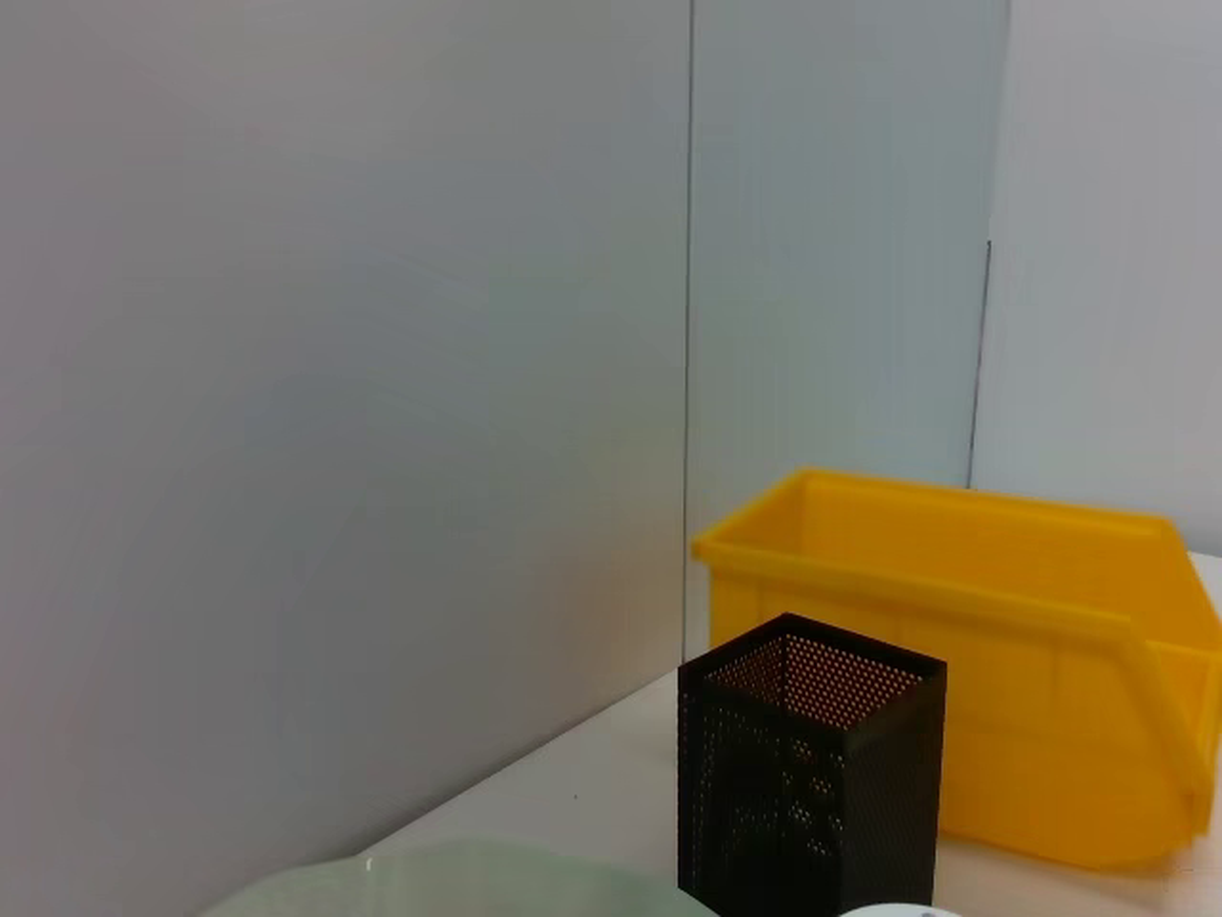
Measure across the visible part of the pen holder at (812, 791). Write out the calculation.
Actual span ≈ 9.7 cm
Edges: (678, 765), (942, 765)
Apparent span = 942 - 678 = 264 px
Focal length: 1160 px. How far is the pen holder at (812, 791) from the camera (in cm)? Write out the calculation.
Distance = focal length × actual span / apparent span = 1160 × 9.7 / 264 = 42.6 cm
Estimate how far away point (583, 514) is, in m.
0.588
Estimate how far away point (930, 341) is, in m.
0.879
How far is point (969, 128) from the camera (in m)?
0.864
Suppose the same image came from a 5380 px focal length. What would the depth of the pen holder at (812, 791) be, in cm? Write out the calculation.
Distance = focal length × actual span / apparent span = 5380 × 9.7 / 264 = 197.7 cm
